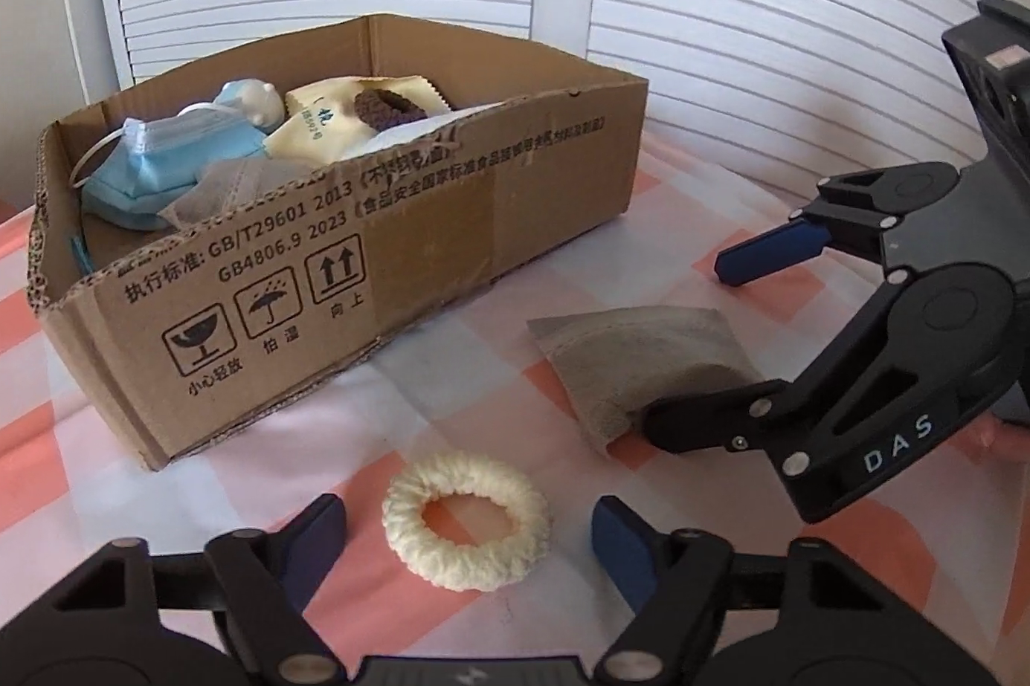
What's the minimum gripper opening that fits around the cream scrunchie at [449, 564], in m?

That'd be about 0.047m.

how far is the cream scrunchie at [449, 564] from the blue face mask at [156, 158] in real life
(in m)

I get 0.220m.

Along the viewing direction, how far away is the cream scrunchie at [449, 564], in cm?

It's roughly 14.2cm from the lens.

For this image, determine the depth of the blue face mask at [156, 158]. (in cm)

Approximately 21.5cm.

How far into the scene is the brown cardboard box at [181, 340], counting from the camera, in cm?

About 14.5cm.

